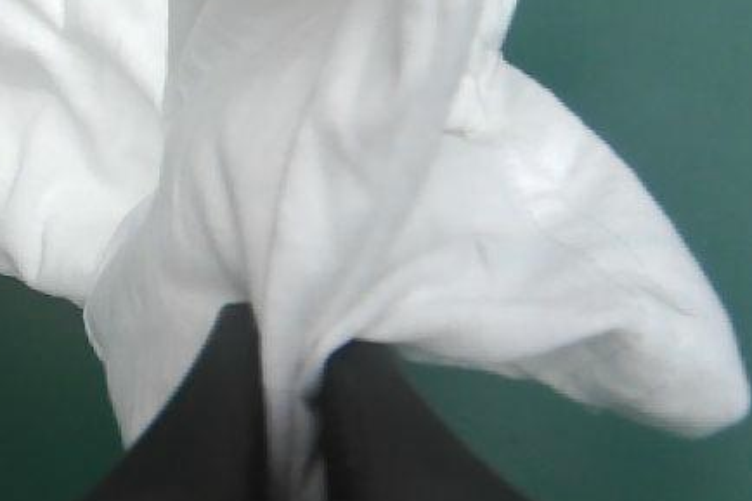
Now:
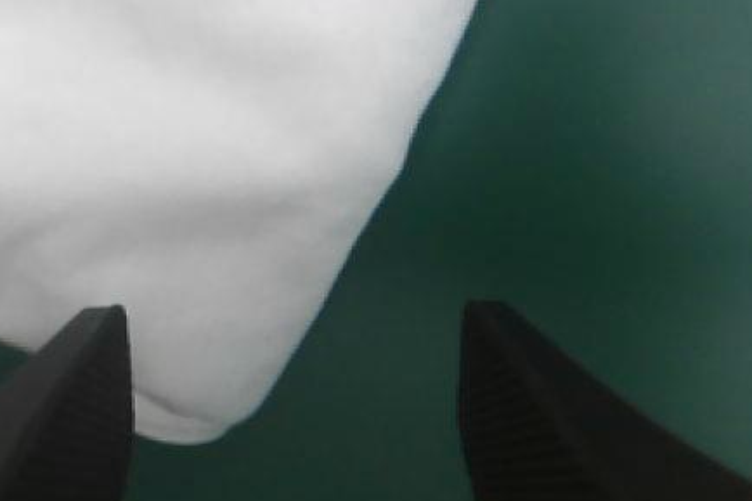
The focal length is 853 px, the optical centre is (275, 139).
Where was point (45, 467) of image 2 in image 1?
on the gripper
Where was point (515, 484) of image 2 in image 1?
on the gripper
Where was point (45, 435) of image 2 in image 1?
on the gripper
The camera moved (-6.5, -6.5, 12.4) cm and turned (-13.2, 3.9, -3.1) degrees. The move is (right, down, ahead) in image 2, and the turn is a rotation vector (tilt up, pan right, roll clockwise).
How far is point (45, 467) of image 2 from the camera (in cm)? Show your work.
Same point in image 1: it moves with the camera, so can't triangulate
Depth by eye ≈ 8.6 cm
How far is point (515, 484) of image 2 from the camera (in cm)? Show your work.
Same point in image 1: it moves with the camera, so can't triangulate
Depth by eye ≈ 9.7 cm
